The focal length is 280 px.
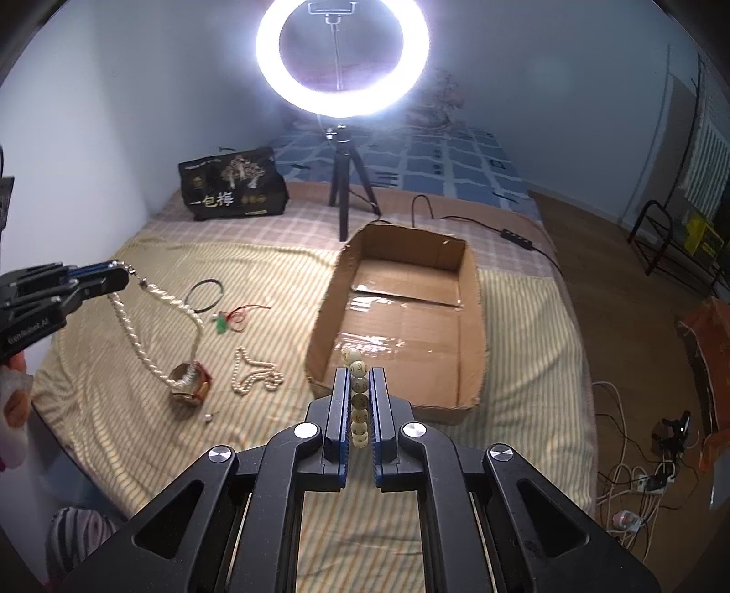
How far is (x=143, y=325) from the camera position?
360mm

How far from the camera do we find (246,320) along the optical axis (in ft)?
1.213

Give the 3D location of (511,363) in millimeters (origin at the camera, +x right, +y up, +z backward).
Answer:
(196, -78, -320)

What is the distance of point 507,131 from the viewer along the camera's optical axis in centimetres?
124.3

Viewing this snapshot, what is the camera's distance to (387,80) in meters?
0.317

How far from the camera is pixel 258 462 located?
0.067m

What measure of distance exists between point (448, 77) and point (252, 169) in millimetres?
919

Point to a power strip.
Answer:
(648, 479)

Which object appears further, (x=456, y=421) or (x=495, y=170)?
(x=495, y=170)

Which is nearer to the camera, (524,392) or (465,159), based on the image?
(524,392)

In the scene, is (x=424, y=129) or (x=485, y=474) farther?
(x=424, y=129)

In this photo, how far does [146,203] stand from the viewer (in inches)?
21.91

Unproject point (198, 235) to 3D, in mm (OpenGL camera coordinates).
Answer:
(-341, 144, -514)

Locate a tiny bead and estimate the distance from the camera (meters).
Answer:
[207, 416], 0.277 meters

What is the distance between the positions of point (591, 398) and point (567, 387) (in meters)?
0.068

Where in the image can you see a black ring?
(206,295)

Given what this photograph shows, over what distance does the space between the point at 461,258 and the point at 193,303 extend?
1.401 ft

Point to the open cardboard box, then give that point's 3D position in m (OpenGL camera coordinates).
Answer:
(472,319), at (0.136, -0.020, -0.319)

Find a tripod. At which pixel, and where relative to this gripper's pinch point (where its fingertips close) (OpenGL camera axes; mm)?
[342,196], offset (-30, 224, -340)

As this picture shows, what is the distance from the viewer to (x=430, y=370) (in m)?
0.314

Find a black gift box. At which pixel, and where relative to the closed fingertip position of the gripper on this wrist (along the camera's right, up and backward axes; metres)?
[232,187], offset (-0.264, 0.277, -0.378)

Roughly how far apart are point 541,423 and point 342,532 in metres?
0.256

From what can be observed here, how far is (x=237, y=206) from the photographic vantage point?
0.534 meters
